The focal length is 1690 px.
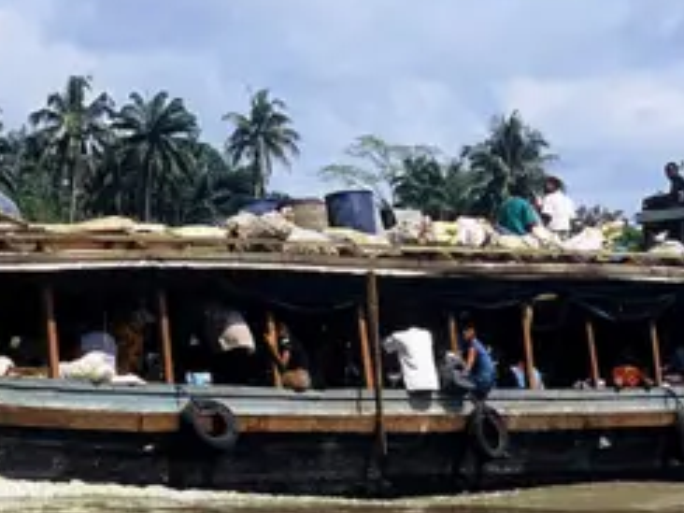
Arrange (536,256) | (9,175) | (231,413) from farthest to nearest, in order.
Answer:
(9,175) → (536,256) → (231,413)

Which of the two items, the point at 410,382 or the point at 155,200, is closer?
the point at 410,382

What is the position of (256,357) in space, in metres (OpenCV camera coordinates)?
(-0.73, 0.86, 14.44)

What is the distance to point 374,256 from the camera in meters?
13.9

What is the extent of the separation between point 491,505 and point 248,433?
6.73 ft

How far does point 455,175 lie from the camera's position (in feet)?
193

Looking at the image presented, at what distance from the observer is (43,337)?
13108 mm

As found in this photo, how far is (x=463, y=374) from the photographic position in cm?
1416

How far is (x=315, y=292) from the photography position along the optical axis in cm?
1423

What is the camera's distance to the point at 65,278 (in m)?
12.9

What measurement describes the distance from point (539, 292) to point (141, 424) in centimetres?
462

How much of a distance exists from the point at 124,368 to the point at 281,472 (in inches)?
57.5

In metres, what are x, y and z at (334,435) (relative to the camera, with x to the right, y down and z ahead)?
(-0.06, 1.40, 13.36)

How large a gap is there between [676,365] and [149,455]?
23.4ft

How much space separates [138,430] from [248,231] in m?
2.10

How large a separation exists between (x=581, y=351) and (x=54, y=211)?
121 ft

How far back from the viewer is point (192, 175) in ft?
203

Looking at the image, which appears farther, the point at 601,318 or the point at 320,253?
the point at 601,318

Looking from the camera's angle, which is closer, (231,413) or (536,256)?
(231,413)

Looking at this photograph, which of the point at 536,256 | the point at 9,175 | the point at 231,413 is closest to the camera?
the point at 231,413

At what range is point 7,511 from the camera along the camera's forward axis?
1089 cm

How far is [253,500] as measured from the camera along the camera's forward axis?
1262cm

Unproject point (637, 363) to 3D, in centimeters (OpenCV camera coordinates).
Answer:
(299, 108, 1784)
